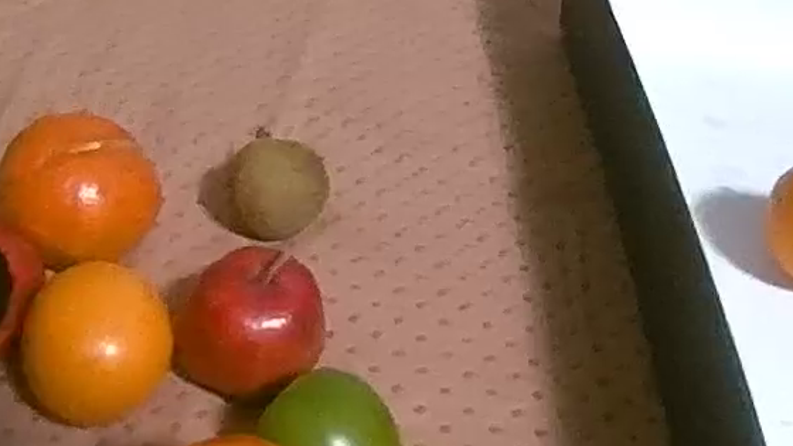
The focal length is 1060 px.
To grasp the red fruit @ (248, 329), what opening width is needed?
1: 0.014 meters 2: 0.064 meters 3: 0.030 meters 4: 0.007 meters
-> 3: 0.030 meters
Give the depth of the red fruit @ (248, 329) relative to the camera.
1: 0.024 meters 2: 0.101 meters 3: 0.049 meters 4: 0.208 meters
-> 4: 0.208 meters
